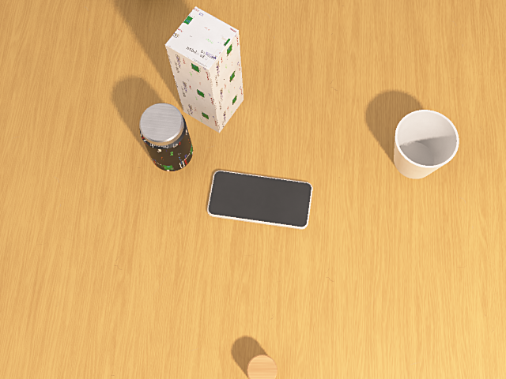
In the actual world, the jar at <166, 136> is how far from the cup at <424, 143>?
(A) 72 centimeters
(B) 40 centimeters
B
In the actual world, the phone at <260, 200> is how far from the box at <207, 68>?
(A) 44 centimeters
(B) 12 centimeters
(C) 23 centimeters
C
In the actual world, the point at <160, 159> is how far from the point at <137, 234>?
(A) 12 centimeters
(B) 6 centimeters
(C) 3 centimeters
A
